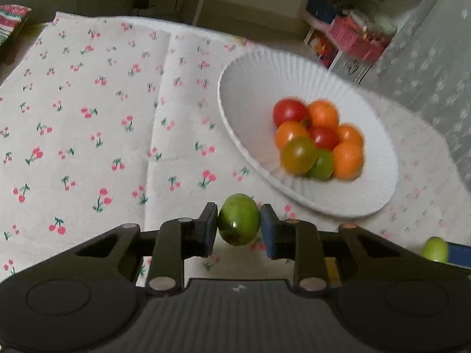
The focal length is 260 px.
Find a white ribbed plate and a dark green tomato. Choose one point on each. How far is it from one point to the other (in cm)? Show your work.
White ribbed plate: pixel (246, 81), depth: about 25.2 cm
Dark green tomato: pixel (239, 218), depth: about 14.1 cm
Offset across the image: about 10.9 cm
Depth offset = 25.2 - 14.1 = 11.1 cm
Distance = sqrt(offset across the image^2 + depth offset^2) = sqrt(10.9^2 + 11.1^2) = 15.6 cm
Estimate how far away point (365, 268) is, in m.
0.063
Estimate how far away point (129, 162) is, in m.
0.193
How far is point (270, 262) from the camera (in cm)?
18.3
